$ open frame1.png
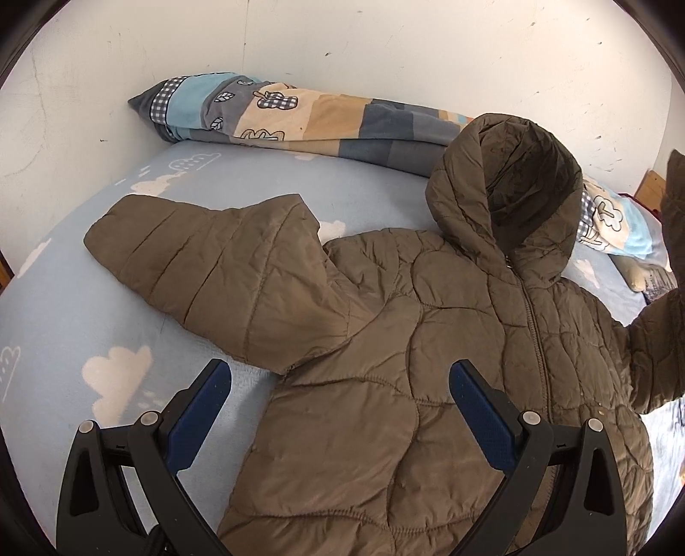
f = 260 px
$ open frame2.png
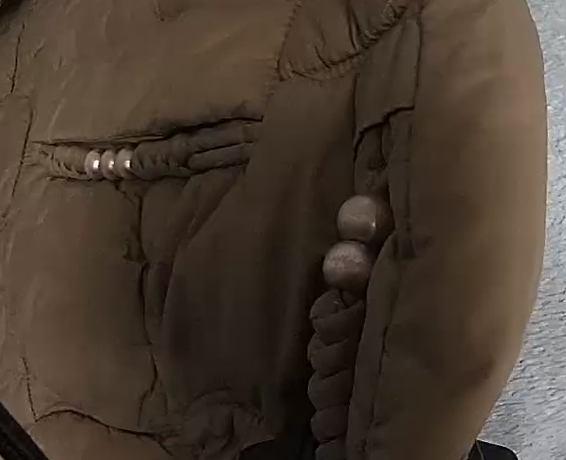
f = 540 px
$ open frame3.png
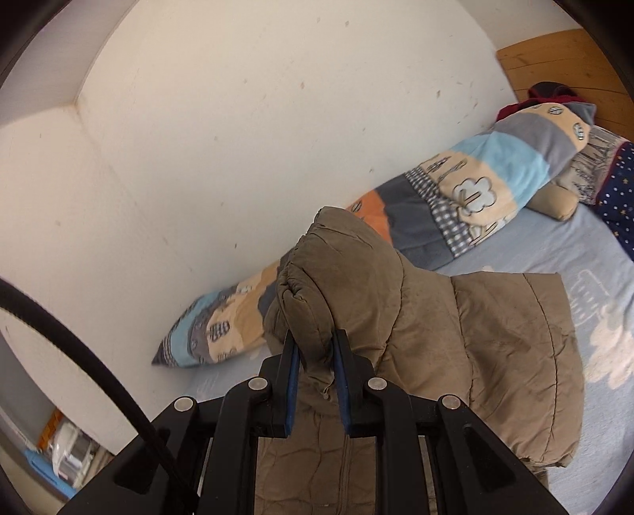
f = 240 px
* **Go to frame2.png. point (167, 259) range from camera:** 0.16 m
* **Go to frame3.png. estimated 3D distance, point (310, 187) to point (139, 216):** 1.00 m
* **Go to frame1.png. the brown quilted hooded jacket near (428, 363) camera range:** 0.19 m
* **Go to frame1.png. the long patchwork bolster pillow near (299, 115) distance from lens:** 0.49 m
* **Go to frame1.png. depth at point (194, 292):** 0.21 m
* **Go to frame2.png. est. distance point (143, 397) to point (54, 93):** 0.15 m
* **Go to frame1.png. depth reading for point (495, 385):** 0.19 m
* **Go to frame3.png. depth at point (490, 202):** 0.42 m
